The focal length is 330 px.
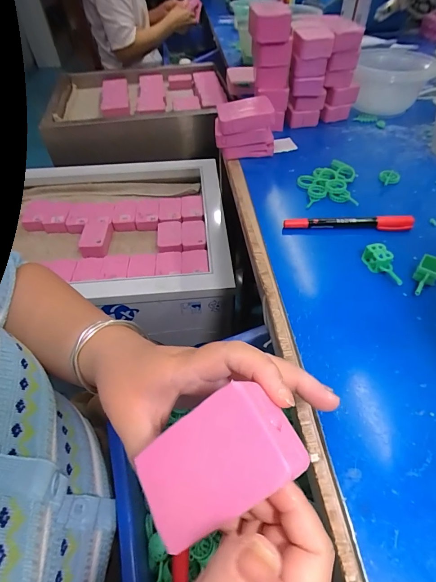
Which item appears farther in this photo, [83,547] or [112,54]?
[112,54]

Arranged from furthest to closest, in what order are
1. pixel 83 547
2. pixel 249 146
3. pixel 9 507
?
pixel 249 146, pixel 83 547, pixel 9 507

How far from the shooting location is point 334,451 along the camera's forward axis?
0.214 m

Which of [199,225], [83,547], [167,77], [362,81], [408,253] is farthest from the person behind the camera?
[167,77]

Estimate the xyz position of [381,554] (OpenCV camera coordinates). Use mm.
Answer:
(89, 143, 179)

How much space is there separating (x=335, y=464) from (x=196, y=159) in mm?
699

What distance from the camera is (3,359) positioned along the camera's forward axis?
8.68 inches

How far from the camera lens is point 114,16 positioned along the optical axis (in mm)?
949

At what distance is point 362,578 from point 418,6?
1374mm

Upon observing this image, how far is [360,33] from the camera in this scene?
1.467ft

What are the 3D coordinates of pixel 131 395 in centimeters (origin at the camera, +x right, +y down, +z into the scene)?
(-5.1, 6.2, 19.4)

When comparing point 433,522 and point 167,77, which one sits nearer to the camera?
point 433,522

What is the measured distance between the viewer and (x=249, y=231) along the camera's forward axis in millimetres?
364

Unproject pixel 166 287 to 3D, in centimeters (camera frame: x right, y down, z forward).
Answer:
(-8.1, -0.6, 51.6)

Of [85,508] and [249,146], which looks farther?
[249,146]

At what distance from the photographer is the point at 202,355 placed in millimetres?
182

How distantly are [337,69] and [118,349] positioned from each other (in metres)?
0.513

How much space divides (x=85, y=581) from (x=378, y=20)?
123.9cm

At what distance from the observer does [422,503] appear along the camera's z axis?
0.638ft

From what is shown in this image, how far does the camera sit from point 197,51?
122.5cm

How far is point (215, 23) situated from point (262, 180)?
92.7 centimetres

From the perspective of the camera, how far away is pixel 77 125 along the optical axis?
2.542 ft

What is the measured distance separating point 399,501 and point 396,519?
0.034ft
